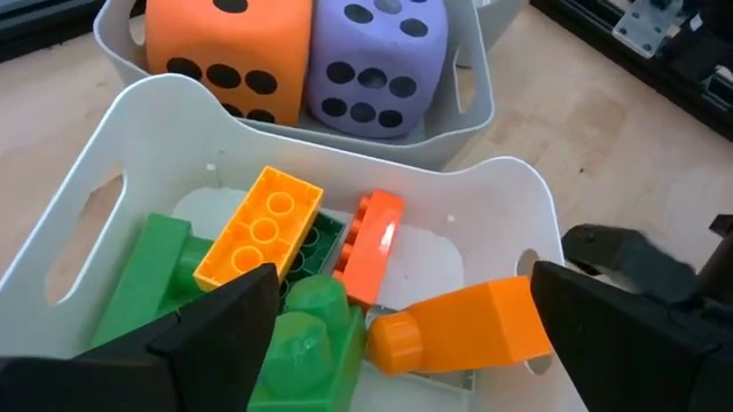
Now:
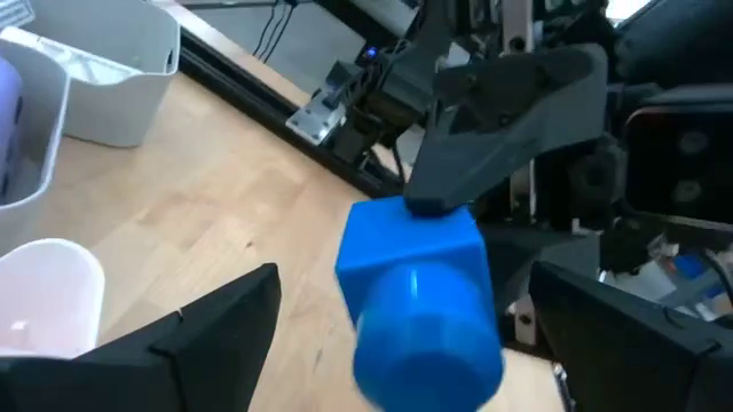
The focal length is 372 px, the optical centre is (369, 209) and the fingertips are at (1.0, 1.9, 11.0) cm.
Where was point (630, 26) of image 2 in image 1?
out of view
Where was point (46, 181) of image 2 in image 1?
[492, 106]
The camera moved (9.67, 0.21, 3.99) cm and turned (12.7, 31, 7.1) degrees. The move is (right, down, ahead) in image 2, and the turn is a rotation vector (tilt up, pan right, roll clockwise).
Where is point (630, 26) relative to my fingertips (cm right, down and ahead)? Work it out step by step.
Same point in image 1: out of view, so can't triangulate
Depth by eye: about 17.8 cm
Right of the camera: about 12.7 cm
Down from the camera: about -8.9 cm
From the fingertips = (right, down, depth) - fingertips = (12.7, -8.9, 17.8) - (1.0, 1.9, 11.0) = (11.7, -10.8, 6.8) cm
Between the fingers? no
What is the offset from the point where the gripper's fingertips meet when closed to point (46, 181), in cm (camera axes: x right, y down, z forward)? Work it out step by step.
Same point in image 1: (492, 106)
Lens distortion: small
Without the rotation = (492, 106) rotated by (-12.7, -31, -7.1) degrees = (276, 193)
Shift in x = 276 - 46 = 230 px
Pixels from centre = 276 - 369 = -93 px
Depth = (focal length * move right - pixels from centre * move ahead) / shift = (372 * 9.67 - (-93) * 3.99) / 230 = (3597.24 - (-371.07)) / 230 = 3968.31 / 230 = 17.3 cm
Right of the camera: about -15.2 cm
Down from the camera: about -1.3 cm
From the fingertips = (right, down, depth) - fingertips = (-15.2, -1.3, 17.3) - (1.0, 1.9, 11.0) = (-16.2, -3.2, 6.3) cm
Between the fingers? no
